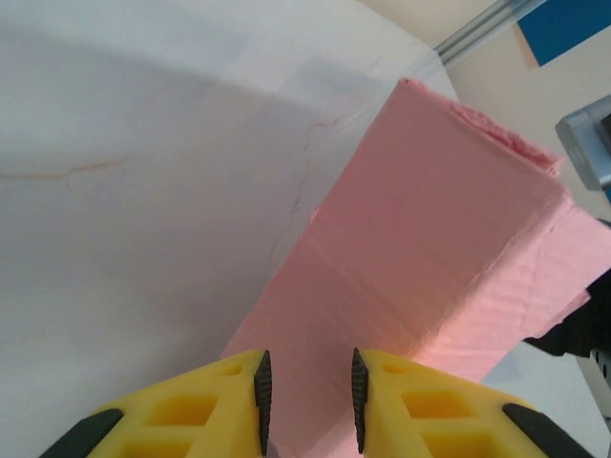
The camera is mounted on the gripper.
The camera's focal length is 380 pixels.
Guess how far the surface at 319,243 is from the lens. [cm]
11.2
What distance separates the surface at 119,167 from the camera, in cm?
19.2
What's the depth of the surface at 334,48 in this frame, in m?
0.415
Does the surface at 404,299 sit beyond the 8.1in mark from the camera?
nope
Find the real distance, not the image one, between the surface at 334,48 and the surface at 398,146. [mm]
366
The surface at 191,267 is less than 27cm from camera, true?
yep
